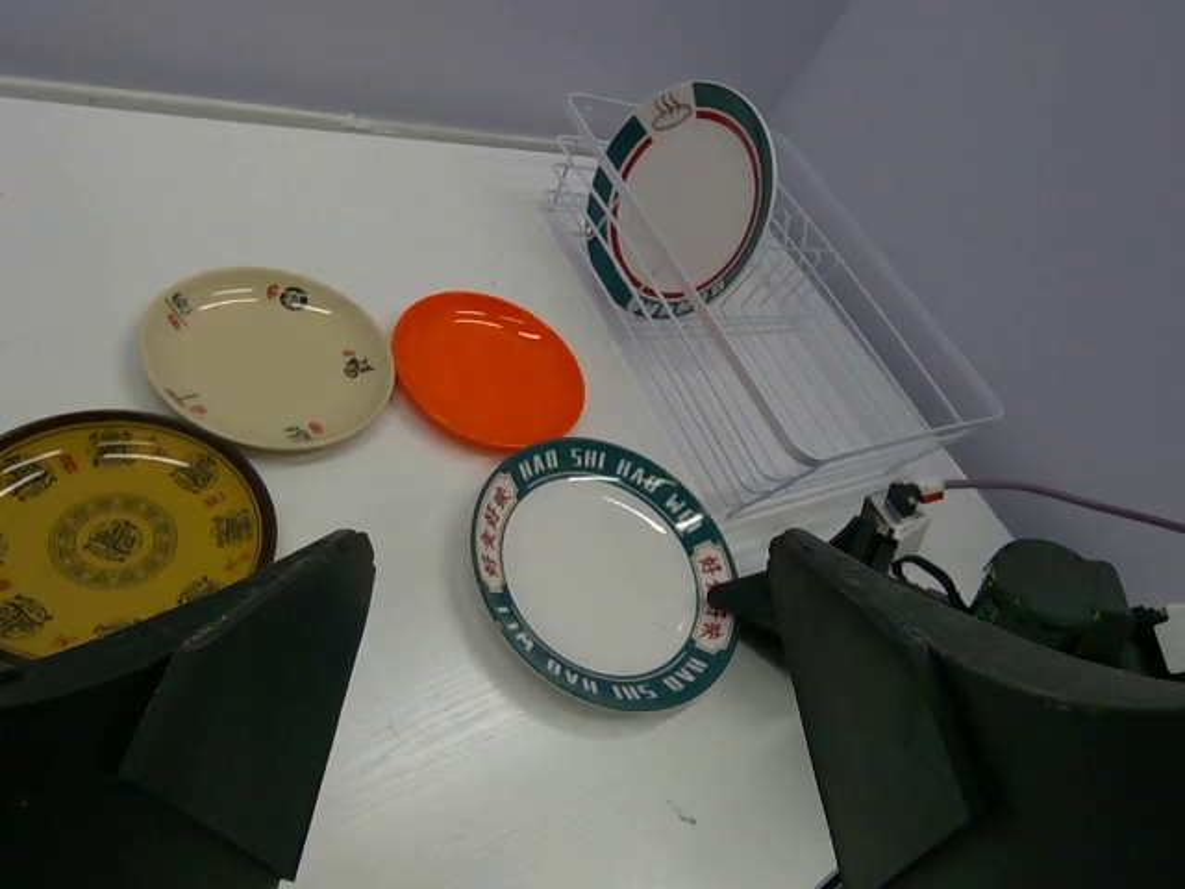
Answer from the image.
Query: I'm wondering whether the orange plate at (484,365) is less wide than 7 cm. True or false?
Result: False.
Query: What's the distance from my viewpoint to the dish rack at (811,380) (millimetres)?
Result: The depth of the dish rack at (811,380) is 764 mm.
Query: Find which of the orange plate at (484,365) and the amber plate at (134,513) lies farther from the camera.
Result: Depth comparison of the orange plate at (484,365) and the amber plate at (134,513): the farther is the orange plate.
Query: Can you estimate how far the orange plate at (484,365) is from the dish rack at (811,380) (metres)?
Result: The dish rack at (811,380) and the orange plate at (484,365) are 0.375 m apart.
